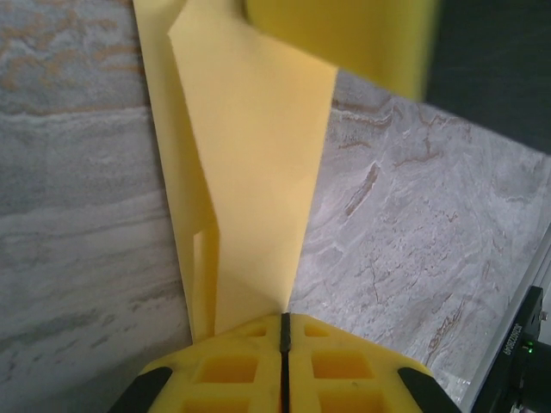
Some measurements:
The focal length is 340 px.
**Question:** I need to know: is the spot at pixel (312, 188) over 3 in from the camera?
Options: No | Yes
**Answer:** Yes

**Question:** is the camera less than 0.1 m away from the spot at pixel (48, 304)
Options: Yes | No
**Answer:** Yes

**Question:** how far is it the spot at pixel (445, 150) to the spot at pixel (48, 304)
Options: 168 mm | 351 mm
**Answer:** 168 mm

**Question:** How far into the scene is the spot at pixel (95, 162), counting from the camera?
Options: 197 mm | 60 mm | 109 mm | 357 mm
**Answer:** 60 mm

